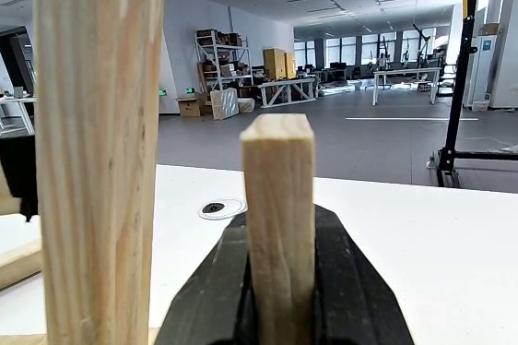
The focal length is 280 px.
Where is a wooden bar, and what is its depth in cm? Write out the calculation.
Location: (277, 164)
Edge pixels: (250, 259), (314, 259)
Apparent size = 314 − 250 = 64 px
Real size ≈ 1.3 cm
Depth = focal length × real size / apparent size = 280 × 1.3 / 64 = 5.7 cm
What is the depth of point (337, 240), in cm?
6.8
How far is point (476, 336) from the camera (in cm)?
20.3
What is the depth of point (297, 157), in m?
0.05
